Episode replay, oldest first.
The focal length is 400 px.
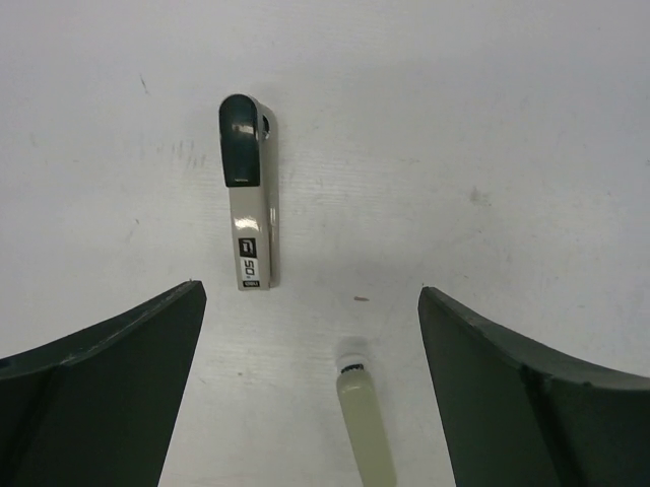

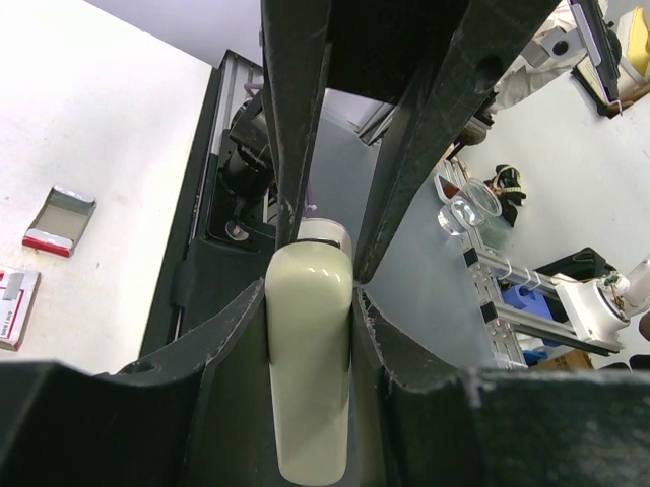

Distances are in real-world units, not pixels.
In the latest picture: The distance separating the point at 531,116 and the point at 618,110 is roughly 0.500 meters.
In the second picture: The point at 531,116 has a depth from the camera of 2.530 meters.
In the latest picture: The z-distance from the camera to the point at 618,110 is 2.110 meters.
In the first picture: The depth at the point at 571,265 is 0.332 meters.
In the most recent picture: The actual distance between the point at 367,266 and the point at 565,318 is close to 0.889 meters.
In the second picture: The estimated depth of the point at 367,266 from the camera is 0.142 meters.
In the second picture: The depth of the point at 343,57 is 0.142 meters.
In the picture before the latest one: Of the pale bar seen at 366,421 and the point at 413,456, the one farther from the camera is the point at 413,456.
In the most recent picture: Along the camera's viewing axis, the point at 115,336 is 0.355 meters out.
